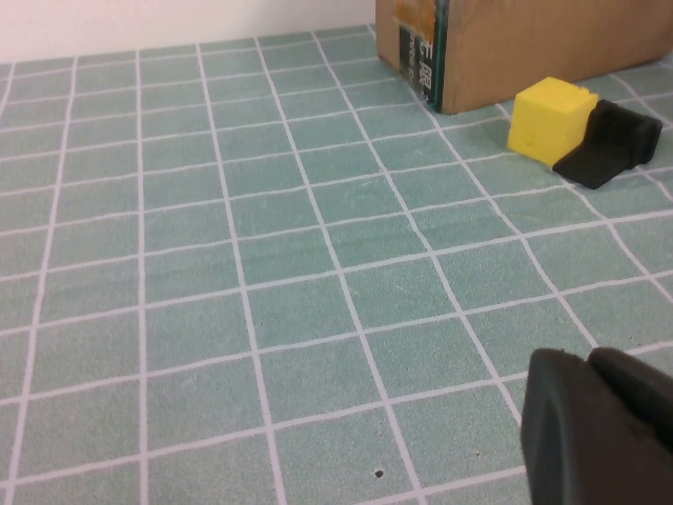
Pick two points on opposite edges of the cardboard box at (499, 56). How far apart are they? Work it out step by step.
Physical size ≈ 21.6 cm
Edge pixels: (381, 56), (660, 56)
Apparent size = 660 − 381 = 279 px
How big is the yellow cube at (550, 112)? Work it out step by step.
Physical size ≈ 4.9 cm
Edge pixels: (533, 158), (563, 81)
Apparent size = √((563 − 533)² + (158 − 81)²) = 83 px
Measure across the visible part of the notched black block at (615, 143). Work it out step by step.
Physical size ≈ 5.0 cm
Edge pixels: (586, 185), (637, 113)
Apparent size = √((637 − 586)² + (185 − 113)²) = 88 px
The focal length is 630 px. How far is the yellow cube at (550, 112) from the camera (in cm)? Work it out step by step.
Distance = focal length × physical size / apparent size = 630 × 4.9 / 83 = 37.2 cm
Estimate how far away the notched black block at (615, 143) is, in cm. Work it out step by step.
Distance = focal length × physical size / apparent size = 630 × 5.0 / 88 = 35.8 cm
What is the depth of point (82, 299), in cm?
32.9
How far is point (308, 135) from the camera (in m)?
0.443
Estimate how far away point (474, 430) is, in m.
0.252
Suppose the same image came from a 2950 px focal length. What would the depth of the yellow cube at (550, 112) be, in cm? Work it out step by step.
Distance = focal length × physical size / apparent size = 2950 × 4.9 / 83 = 174.2 cm
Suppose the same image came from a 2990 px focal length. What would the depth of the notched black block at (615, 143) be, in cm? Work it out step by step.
Distance = focal length × physical size / apparent size = 2990 × 5.0 / 88 = 169.9 cm
